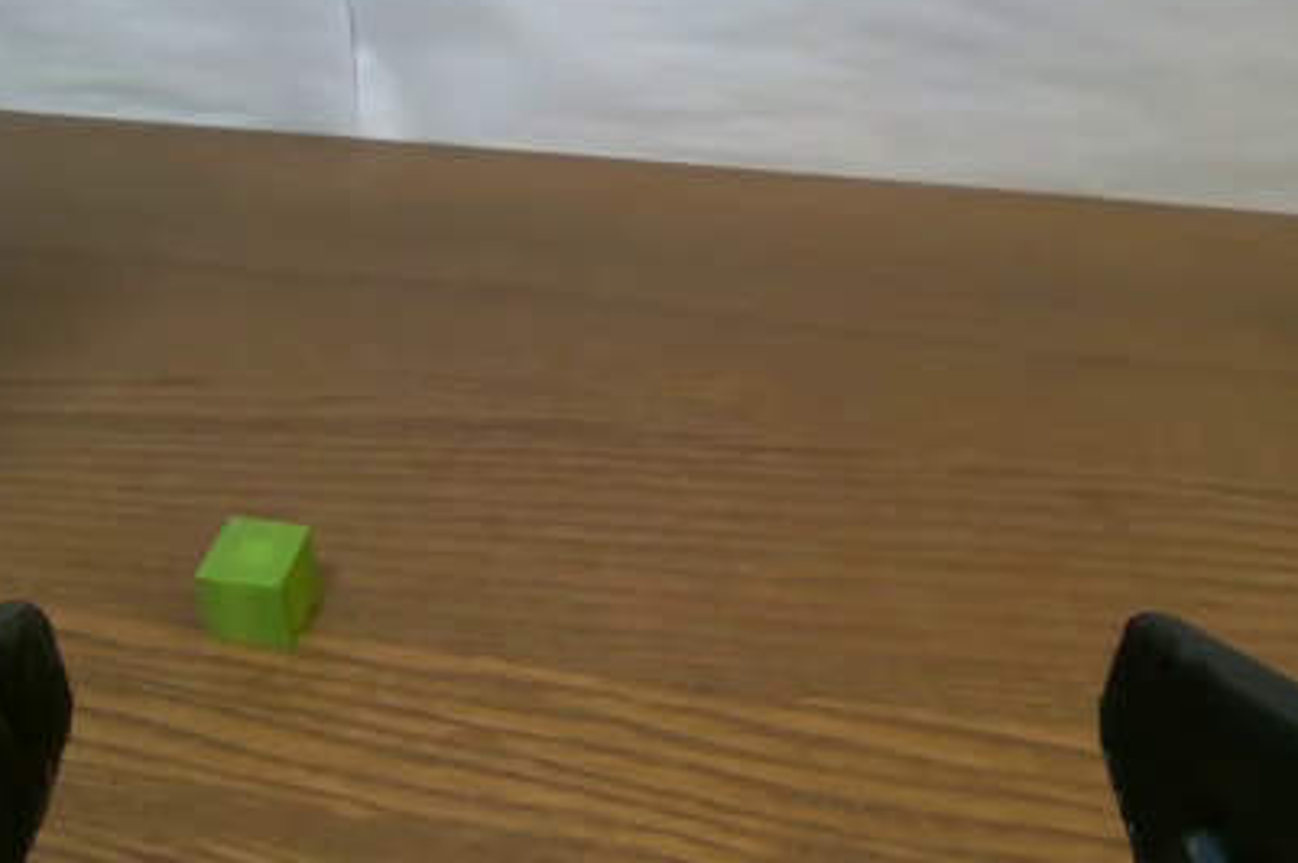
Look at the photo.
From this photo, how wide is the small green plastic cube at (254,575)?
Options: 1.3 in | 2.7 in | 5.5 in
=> 1.3 in
